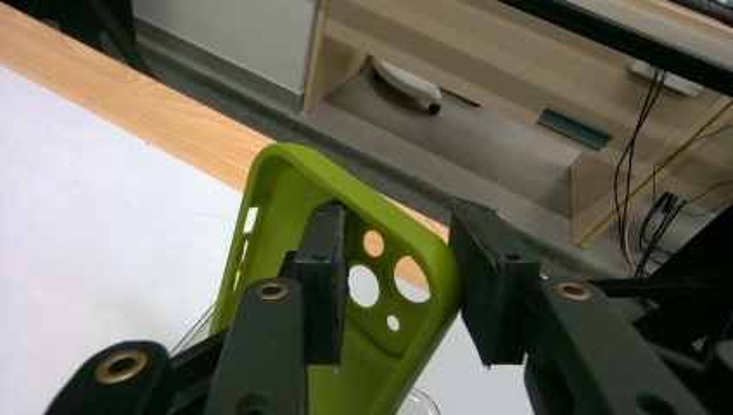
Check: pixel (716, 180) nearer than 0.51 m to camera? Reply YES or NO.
NO
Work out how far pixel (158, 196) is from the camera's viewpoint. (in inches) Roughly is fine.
11 in
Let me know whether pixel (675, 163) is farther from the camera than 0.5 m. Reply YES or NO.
YES
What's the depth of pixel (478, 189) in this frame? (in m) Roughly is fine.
1.47 m
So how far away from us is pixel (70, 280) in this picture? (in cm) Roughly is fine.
21 cm
